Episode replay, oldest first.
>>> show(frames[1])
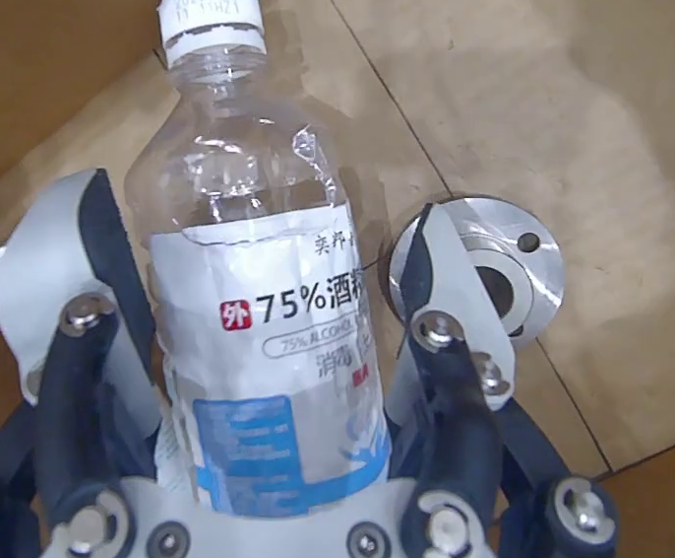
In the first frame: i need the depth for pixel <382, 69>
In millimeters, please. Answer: About 165 mm.
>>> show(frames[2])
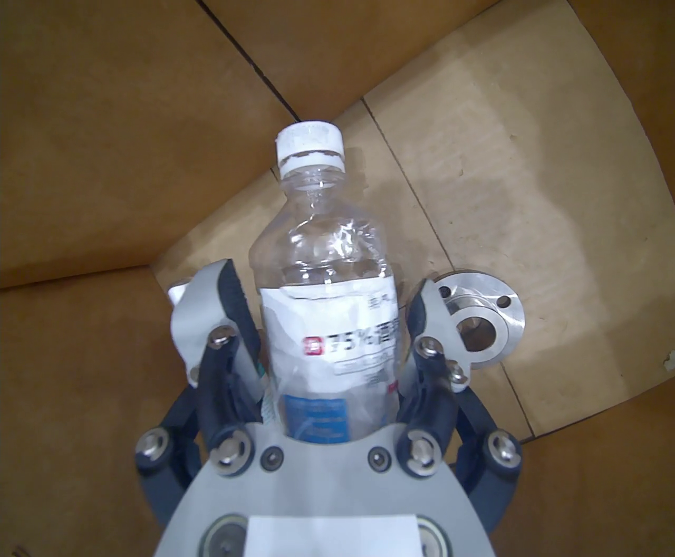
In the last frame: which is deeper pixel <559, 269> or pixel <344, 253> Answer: Pixel <559, 269>.
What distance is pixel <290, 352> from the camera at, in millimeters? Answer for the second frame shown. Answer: About 109 mm.
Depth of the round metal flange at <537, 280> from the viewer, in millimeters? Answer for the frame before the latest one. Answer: About 172 mm.
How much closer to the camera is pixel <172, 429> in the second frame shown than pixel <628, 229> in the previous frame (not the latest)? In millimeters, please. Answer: 99 mm.
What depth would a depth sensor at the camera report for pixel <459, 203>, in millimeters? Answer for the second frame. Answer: About 168 mm.
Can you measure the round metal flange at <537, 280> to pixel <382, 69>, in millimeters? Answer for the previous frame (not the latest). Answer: About 91 mm.
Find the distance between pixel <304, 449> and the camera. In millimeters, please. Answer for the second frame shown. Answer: About 59 mm.
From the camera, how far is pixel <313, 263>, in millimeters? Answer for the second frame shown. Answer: About 103 mm.
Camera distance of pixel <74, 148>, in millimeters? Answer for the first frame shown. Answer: About 179 mm.
